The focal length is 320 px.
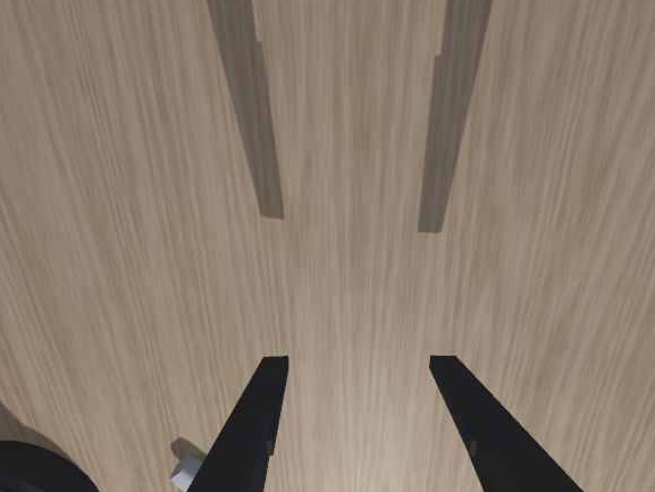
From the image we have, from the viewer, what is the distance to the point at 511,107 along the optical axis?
0.367 ft

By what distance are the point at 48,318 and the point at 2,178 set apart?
6.6cm

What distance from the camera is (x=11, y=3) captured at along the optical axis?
4.42 inches

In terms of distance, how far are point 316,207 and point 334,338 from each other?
0.06m

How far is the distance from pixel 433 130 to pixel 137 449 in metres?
0.22

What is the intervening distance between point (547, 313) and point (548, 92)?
0.09m

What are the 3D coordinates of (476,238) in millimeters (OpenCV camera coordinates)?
(59, -3, 128)

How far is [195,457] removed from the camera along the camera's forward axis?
0.584 feet

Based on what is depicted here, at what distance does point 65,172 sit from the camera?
0.427 feet

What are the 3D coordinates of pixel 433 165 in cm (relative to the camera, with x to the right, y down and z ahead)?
(3.9, -3.0, 12.0)

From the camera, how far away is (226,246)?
0.14 m

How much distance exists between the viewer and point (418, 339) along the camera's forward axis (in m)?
0.14

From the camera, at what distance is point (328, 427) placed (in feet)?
0.54

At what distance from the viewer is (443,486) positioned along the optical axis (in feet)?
0.56

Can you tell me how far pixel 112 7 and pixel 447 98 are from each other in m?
0.12

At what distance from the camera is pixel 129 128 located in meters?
0.12

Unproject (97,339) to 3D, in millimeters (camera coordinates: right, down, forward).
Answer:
(-112, 45, 156)

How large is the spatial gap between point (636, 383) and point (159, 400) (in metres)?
0.23
